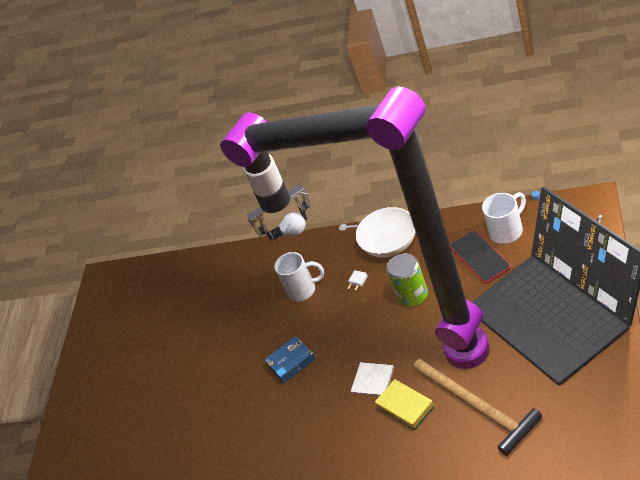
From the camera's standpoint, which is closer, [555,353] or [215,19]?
[555,353]

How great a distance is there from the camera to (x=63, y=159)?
4372 millimetres

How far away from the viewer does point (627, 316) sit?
7.407ft

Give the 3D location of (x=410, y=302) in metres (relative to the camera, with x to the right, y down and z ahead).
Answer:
(0.207, 0.143, 2.469)

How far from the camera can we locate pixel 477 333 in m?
2.336

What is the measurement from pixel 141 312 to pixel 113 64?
2.276 metres

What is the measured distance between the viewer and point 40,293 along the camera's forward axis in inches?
152.14

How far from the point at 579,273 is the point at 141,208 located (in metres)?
2.088

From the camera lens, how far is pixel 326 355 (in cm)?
246.1

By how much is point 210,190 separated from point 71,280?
598 mm

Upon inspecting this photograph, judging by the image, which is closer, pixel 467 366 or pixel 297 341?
pixel 467 366

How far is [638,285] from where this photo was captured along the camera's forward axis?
220.2 cm

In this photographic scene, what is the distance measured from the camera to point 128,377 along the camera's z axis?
259.0 centimetres

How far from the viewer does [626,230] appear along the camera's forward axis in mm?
3286

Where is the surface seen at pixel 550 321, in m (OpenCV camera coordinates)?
(0.498, 0.176, 2.329)

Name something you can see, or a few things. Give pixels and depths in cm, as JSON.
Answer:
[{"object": "mug", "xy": [297, 276], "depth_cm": 253.8}, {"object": "bulb", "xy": [289, 226], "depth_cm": 234.1}]

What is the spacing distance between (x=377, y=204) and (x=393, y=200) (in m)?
0.056

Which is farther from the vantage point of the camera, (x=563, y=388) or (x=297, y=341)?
(x=297, y=341)
